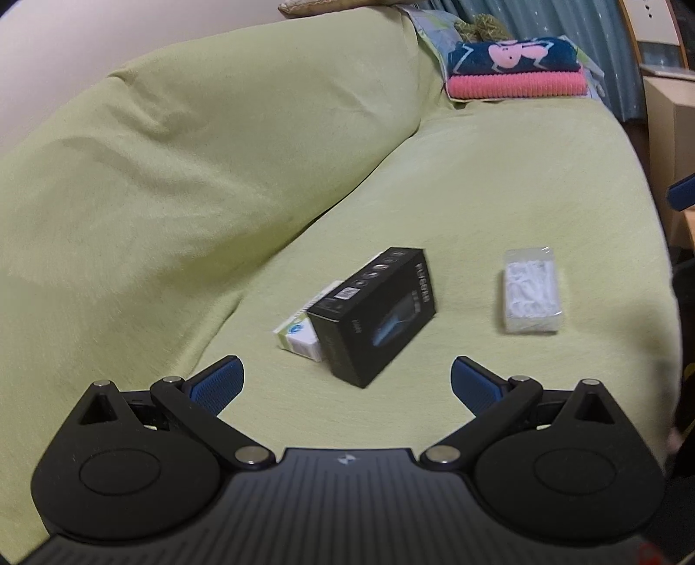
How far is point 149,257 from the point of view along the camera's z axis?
1.243 ft

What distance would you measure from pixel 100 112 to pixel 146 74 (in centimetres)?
9.6

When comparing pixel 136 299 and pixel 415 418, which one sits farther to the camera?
pixel 136 299

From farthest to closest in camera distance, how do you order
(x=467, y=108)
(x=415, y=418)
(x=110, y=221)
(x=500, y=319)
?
(x=467, y=108) → (x=110, y=221) → (x=500, y=319) → (x=415, y=418)

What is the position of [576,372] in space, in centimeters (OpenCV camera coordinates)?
(18.6, 7.3, 21.1)

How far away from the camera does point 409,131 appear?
0.816 metres

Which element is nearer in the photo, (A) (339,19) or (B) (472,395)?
(B) (472,395)

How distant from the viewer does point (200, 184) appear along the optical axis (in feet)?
1.465

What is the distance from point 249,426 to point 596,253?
0.411 metres

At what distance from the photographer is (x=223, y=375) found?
0.117 metres

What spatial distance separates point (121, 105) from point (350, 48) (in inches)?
21.50

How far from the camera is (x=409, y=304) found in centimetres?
30.6

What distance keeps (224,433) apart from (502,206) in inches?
17.45

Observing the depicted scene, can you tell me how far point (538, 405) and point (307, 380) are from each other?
0.265 m

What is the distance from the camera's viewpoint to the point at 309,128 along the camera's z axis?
571mm

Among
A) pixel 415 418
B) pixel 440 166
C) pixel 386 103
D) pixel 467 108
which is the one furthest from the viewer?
pixel 467 108

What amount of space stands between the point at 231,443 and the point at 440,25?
1407 millimetres

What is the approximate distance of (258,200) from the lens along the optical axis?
1.709 ft

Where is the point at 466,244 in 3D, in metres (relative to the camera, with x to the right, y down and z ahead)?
(0.146, -0.048, 0.387)

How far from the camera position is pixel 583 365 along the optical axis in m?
0.213

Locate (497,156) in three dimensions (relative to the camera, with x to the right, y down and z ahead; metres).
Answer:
(0.275, -0.234, 0.528)

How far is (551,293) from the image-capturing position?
0.851ft
